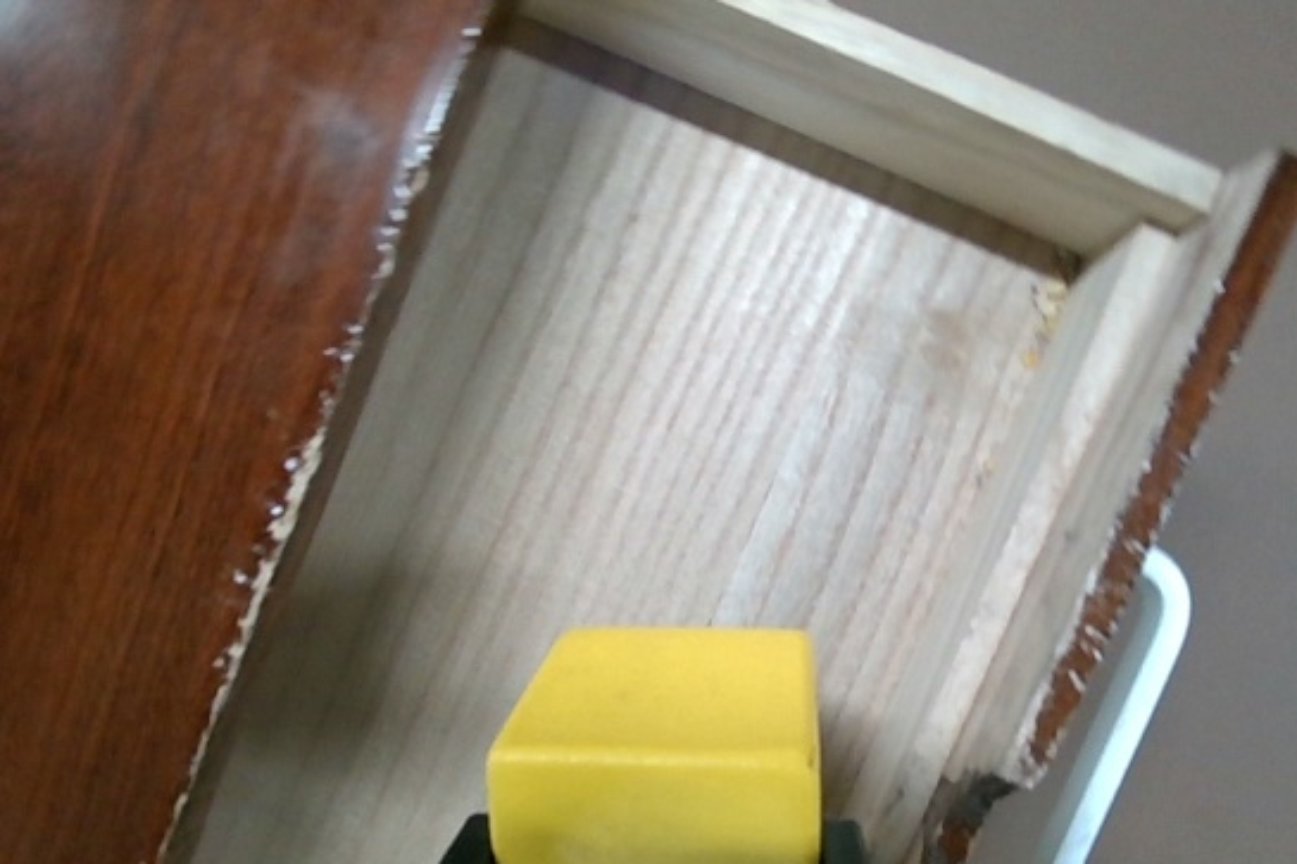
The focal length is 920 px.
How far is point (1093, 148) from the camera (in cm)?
20.2
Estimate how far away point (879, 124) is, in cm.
22.7
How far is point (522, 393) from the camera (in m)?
0.26
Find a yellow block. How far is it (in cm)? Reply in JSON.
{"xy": [658, 819], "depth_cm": 13.5}
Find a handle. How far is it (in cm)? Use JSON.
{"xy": [1110, 758], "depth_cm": 22.7}
